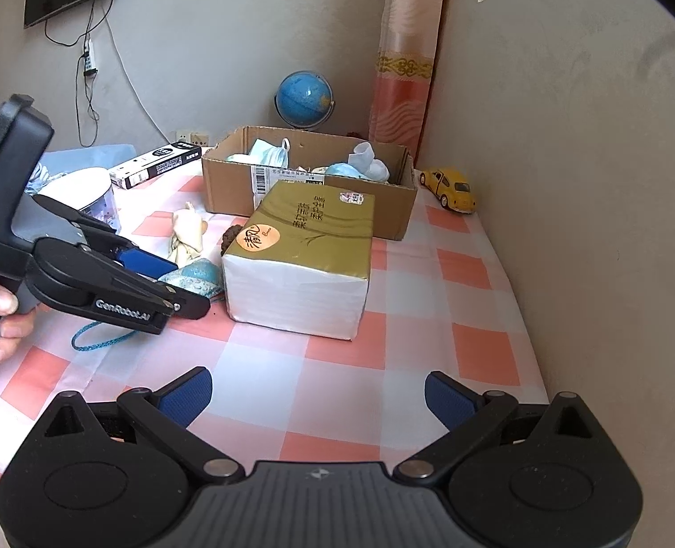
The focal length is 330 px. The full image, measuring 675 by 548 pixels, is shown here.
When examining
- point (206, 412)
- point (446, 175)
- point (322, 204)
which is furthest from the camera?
point (446, 175)

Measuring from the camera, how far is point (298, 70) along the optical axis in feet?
3.69

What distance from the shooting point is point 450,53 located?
629 millimetres

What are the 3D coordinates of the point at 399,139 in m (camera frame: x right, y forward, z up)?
(0.179, 0.885, 0.383)

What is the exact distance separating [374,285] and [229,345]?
13.4 cm

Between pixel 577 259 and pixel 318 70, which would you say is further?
pixel 318 70

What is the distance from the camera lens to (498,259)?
35.7cm

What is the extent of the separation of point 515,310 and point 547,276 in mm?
46

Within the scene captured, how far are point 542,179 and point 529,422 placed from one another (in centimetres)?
30.0

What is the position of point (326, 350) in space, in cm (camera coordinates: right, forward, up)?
(-0.7, 22.8, -5.3)

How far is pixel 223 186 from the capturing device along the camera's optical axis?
0.33 metres

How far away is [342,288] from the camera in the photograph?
0.21 meters

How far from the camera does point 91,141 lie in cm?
128.2

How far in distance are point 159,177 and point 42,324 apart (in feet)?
1.01

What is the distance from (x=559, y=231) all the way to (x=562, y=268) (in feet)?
0.12

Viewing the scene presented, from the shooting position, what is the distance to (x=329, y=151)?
426mm

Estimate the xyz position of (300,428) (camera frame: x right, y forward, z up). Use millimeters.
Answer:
(-21, 178, -90)

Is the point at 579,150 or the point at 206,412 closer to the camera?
the point at 206,412

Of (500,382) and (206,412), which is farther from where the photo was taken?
(500,382)

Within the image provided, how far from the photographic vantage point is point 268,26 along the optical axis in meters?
1.01

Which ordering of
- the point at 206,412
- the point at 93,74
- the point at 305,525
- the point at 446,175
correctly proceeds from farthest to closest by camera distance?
the point at 93,74, the point at 446,175, the point at 206,412, the point at 305,525

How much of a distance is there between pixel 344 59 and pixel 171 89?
29.33 inches

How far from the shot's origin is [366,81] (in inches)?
44.90
